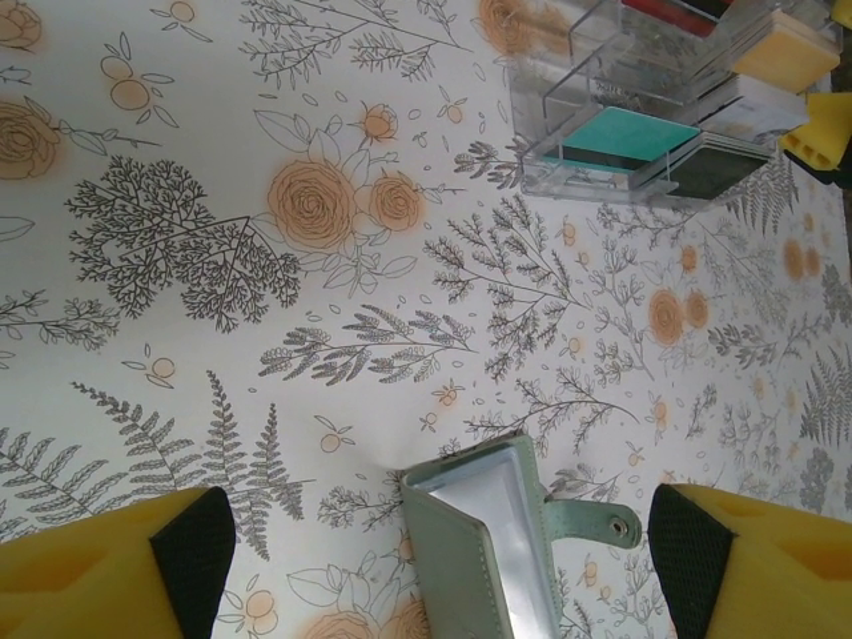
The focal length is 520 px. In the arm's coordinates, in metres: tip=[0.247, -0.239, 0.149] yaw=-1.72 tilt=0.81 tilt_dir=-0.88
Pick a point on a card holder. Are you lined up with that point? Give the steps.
Card holder: pixel (462, 569)
Going straight down, the gripper lands at: (245, 444)
Gap right in the picture ≈ 0.070 m
Gap up in the picture ≈ -0.049 m
Picture right, in the arm's axes = (cos(yaw), sin(yaw)) = (cos(-1.72), sin(-1.72)) = (-0.149, -0.989)
Picture up, in the arm's axes = (-sin(yaw), cos(yaw)) = (0.989, -0.149)
Move = gap right × picture right + gap up × picture up = 0.070 × (-0.149, -0.989) + (-0.049) × (0.989, -0.149) = (-0.059, -0.062) m
Goal = tip + move = (0.247, -0.239) + (-0.059, -0.062) = (0.188, -0.301) m
Distance to move = √((-0.059)² + (-0.062)²) = 0.086 m
Lined up (within 0.02 m)? 0.086 ≥ 0.02, so no
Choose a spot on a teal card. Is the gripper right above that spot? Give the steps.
Teal card: pixel (617, 132)
Going straight down, the gripper lands at: (245, 444)
Gap right in the picture ≈ 0.183 m
Gap up in the picture ≈ 0.158 m
Picture right, in the arm's axes = (cos(yaw), sin(yaw)) = (cos(-1.72), sin(-1.72)) = (-0.149, -0.989)
Picture up, in the arm's axes = (-sin(yaw), cos(yaw)) = (0.989, -0.149)
Move = gap right × picture right + gap up × picture up = 0.183 × (-0.149, -0.989) + 0.158 × (0.989, -0.149) = (0.129, -0.205) m
Goal = tip + move = (0.247, -0.239) + (0.129, -0.205) = (0.376, -0.444) m
Distance to move = √(0.129² + (-0.205)²) = 0.242 m
Lined up (within 0.02 m)? 0.242 ≥ 0.02, so no
